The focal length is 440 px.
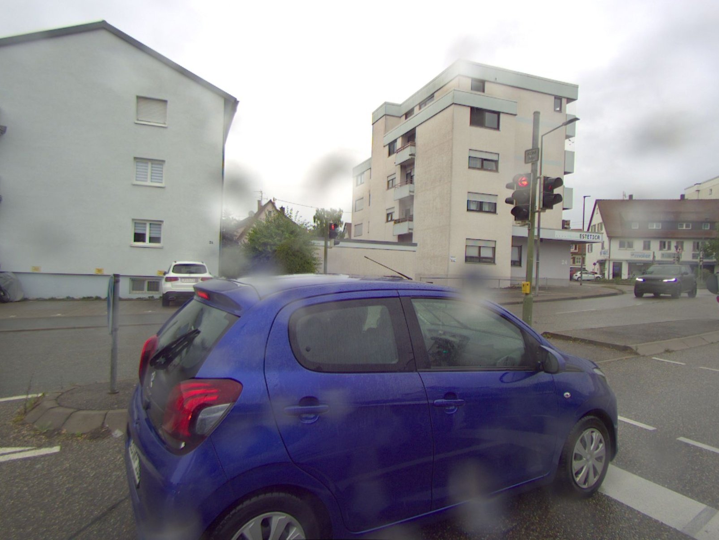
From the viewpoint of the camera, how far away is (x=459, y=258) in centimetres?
2989

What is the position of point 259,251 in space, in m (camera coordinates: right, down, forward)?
(-4.01, -0.72, 17.56)

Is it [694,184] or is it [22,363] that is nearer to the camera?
[22,363]

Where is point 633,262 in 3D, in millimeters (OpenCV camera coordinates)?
(41890, -1097, 69586)

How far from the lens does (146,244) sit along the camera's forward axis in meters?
19.3

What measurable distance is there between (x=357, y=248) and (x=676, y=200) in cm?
7315

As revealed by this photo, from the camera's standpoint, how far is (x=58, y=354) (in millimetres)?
17928

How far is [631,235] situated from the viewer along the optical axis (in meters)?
69.3

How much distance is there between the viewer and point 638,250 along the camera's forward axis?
69147mm

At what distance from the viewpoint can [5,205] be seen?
1735 centimetres

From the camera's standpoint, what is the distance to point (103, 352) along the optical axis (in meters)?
18.7

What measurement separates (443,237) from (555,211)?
445 inches

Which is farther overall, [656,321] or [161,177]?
[161,177]

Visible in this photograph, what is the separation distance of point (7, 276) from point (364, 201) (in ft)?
116

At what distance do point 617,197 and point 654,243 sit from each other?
9.57 m

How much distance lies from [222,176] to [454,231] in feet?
52.2

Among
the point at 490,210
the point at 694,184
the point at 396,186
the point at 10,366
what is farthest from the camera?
the point at 694,184

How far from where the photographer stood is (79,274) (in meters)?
18.4

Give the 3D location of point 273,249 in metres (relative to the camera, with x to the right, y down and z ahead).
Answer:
(-3.29, -0.73, 16.81)

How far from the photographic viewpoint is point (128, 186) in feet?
62.5

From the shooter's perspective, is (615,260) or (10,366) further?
(615,260)

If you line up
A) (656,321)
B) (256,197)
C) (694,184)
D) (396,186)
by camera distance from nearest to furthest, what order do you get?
1. (656,321)
2. (396,186)
3. (256,197)
4. (694,184)

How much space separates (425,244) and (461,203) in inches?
154
